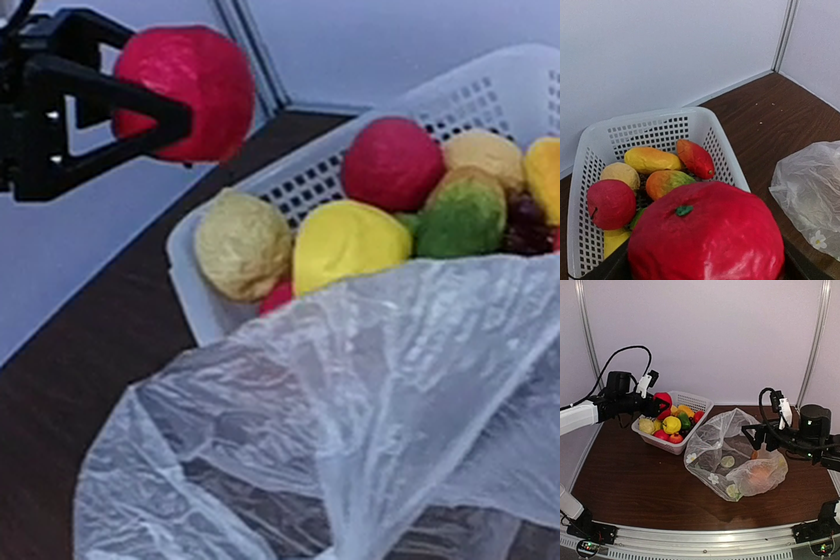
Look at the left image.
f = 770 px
Seen from the camera, the bag at 459,387 lies at a depth of 19.2 cm.
The point at 78,28 lies at roughly 39.2 cm from the camera.
In this photo, of the point at 396,240 and the point at 421,364, the one closer to the camera is the point at 421,364.
The point at 484,118 is at a depth of 61.9 cm.
Along the camera's viewing axis, the point at 125,545 is 26.2 cm out.
The estimated distance from the point at 421,364 to the bag at 459,387 is 1.2 cm.
Judging by eye, the point at 53,502 is 57.6 cm from the camera.
The estimated depth of the point at 181,488 from the camera is 25.0 cm.
